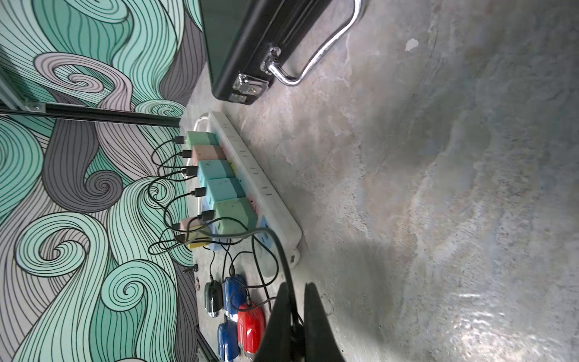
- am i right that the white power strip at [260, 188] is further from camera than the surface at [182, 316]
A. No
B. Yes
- A
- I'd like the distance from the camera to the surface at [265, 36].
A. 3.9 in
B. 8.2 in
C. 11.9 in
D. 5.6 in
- B
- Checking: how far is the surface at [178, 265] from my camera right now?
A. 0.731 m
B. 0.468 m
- A
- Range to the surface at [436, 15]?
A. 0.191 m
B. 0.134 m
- B
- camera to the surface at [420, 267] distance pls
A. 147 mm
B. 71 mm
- A
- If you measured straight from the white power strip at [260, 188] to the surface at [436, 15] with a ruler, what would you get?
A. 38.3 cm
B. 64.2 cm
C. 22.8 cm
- C
